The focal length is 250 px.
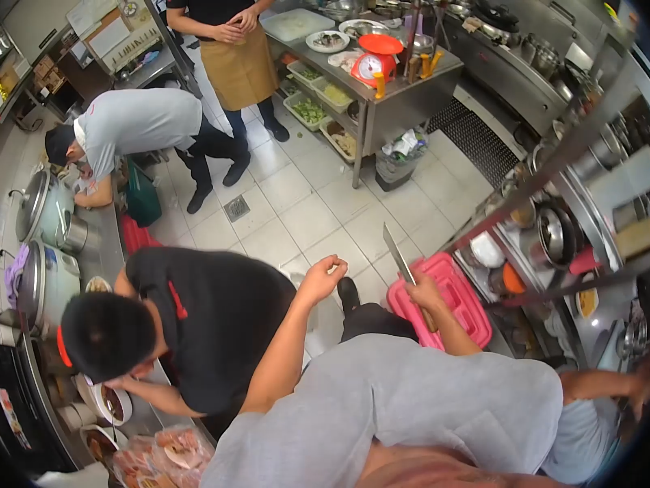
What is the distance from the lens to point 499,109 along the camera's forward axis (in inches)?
61.25

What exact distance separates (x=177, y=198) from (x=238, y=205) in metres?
0.538

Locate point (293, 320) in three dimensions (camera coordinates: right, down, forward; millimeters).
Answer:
(-59, 146, 459)

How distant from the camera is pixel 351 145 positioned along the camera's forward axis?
1.412 m

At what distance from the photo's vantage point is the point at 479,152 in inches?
63.18

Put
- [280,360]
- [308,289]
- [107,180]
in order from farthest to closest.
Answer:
[107,180] → [308,289] → [280,360]

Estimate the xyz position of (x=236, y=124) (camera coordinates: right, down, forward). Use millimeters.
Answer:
(-642, -858, 1586)

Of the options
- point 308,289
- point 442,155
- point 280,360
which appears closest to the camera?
point 280,360

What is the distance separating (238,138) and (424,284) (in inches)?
65.02

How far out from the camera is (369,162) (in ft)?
4.607

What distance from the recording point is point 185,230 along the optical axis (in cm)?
155.5

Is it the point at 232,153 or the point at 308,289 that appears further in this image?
the point at 232,153

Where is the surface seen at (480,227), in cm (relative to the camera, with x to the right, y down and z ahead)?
(50.6, -4.1, 69.8)

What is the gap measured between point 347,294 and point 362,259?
0.225 meters

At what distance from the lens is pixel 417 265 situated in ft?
2.870

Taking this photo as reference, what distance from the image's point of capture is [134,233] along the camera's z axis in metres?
0.937

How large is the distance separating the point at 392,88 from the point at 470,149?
1.187 meters

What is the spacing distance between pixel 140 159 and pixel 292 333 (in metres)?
1.889

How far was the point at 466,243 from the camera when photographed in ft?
2.681

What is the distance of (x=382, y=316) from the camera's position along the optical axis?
79.0cm

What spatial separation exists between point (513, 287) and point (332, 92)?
1241 millimetres

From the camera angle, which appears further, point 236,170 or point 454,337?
point 236,170
